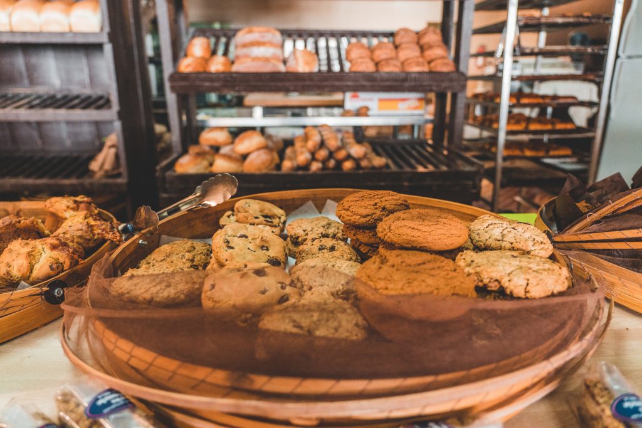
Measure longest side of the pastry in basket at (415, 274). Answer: 3.5 inches.
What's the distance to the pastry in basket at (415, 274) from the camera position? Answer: 15.2 inches.
